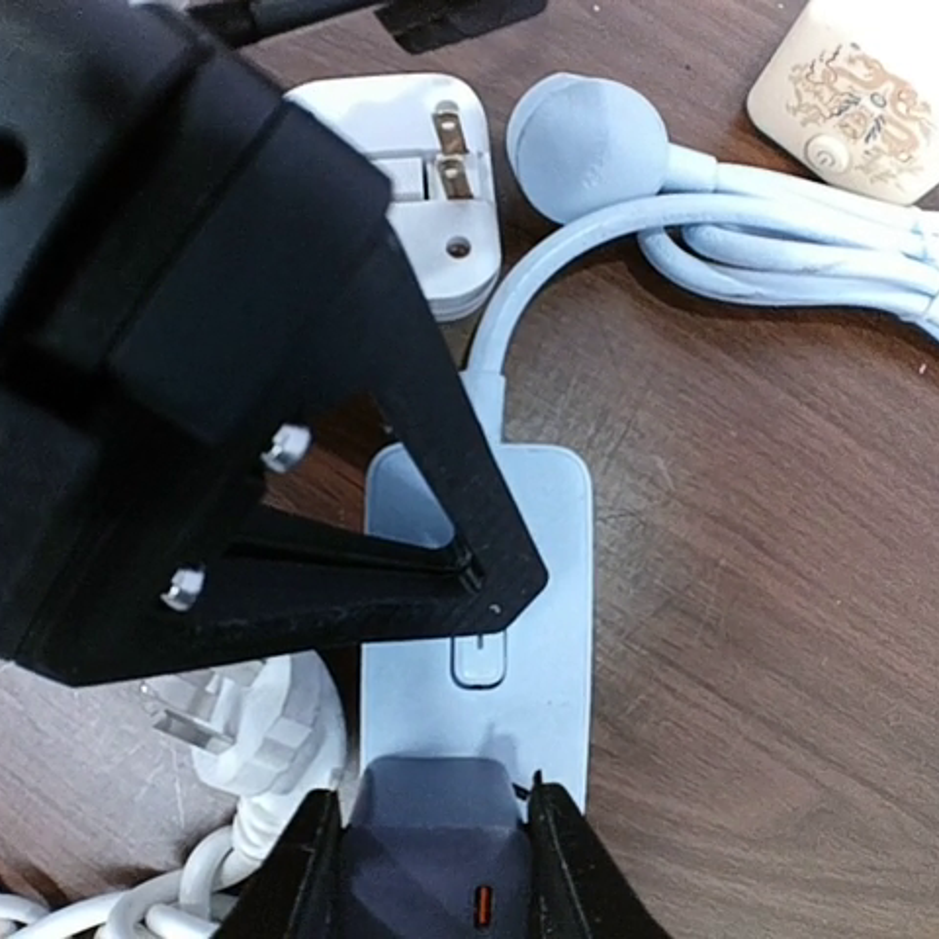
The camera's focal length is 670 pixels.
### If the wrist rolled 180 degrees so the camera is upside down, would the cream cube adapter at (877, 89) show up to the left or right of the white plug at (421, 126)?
Left

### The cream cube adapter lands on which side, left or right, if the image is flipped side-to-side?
Left

